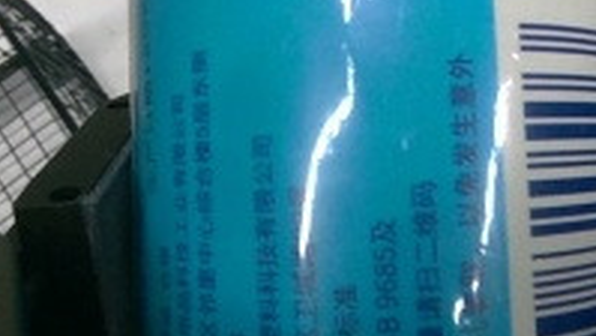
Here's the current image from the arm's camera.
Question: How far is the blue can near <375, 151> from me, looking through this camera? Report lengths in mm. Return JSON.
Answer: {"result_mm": 63}

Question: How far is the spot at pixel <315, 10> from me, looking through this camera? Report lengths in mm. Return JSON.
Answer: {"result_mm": 64}

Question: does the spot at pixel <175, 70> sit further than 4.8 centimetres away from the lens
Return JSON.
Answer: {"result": true}

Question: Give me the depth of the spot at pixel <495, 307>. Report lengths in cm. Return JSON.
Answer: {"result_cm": 6.4}

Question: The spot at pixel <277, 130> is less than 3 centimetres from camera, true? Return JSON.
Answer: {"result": false}

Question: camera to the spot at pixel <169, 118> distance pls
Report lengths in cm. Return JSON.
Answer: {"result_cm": 7.1}

